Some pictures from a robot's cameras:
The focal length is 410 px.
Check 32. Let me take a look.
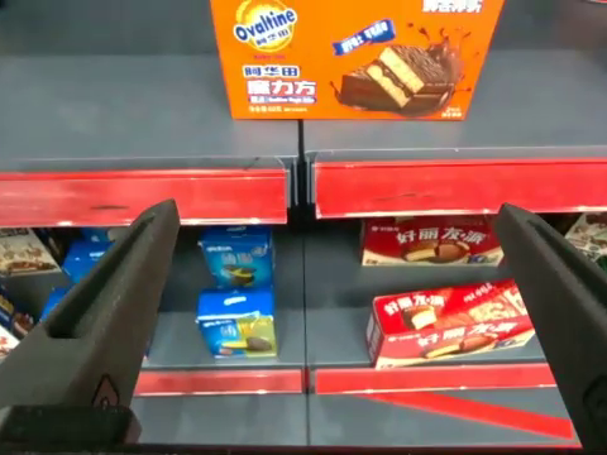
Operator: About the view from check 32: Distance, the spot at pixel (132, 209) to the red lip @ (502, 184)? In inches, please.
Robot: 11.3 inches
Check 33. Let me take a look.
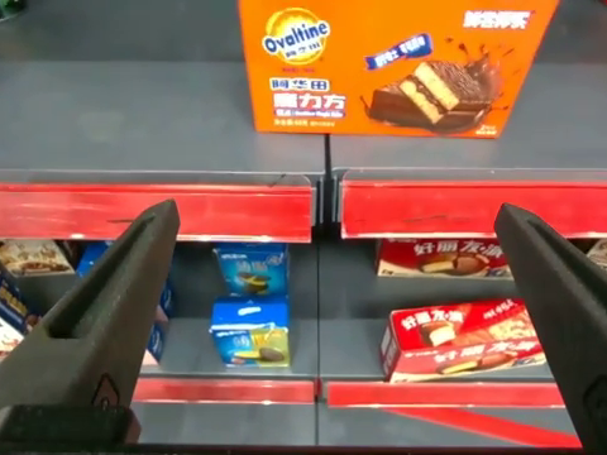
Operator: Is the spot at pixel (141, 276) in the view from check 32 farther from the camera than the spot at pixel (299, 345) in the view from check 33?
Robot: no
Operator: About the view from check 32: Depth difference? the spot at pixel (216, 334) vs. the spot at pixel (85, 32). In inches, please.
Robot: 5.9 inches
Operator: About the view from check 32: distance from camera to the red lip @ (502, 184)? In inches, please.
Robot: 12.3 inches
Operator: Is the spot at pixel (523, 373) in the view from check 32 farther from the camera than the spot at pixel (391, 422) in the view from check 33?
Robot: no
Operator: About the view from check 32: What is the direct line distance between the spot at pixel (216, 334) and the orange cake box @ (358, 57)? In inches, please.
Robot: 16.1 inches
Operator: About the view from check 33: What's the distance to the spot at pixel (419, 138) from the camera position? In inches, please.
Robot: 12.4 inches
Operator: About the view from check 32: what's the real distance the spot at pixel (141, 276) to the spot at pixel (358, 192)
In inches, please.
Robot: 9.3 inches
